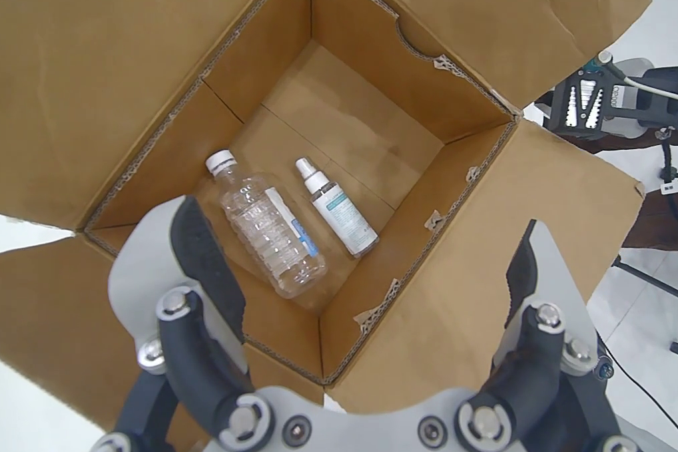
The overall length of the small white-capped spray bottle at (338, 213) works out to 14.1 cm.
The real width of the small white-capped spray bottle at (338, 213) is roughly 4.0 cm.
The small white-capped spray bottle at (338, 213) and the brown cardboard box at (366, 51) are 18.7 cm apart.
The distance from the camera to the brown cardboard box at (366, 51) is 35.3 cm.
